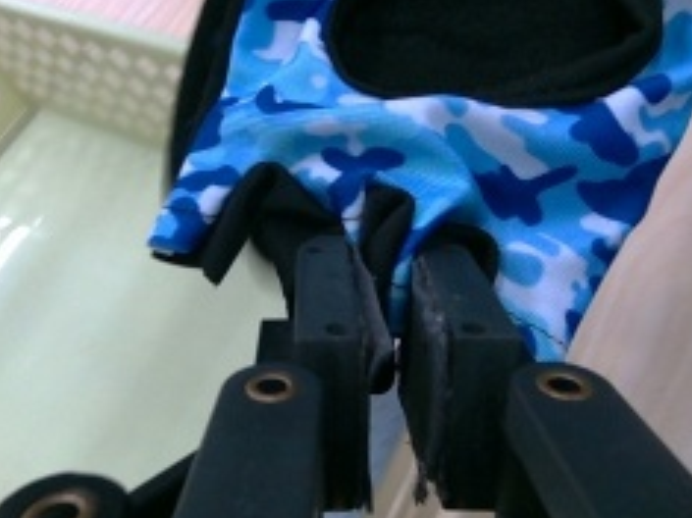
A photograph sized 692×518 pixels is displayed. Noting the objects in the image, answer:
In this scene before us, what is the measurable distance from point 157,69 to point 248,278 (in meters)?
0.091

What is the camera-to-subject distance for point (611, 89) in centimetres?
10.0

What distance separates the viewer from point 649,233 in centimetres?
24.2

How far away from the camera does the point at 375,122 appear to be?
93 millimetres

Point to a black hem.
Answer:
(387, 233)

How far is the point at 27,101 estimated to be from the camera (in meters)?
0.339

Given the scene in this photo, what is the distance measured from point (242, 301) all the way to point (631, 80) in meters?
0.191

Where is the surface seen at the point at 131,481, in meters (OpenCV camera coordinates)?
(-0.081, 0.084, 0.241)

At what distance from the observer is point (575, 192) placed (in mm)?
99

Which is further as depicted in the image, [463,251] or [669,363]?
[669,363]

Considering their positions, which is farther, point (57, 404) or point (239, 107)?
point (57, 404)

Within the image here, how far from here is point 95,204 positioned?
0.306 meters

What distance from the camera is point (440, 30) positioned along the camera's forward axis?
10.4 centimetres

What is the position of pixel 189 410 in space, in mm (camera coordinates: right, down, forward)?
(-61, 59, 249)

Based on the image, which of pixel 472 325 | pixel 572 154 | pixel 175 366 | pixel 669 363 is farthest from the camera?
pixel 175 366

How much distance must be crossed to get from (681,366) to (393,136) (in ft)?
0.566

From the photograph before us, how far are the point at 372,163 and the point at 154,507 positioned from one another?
57 millimetres

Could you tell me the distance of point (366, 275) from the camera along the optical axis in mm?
91
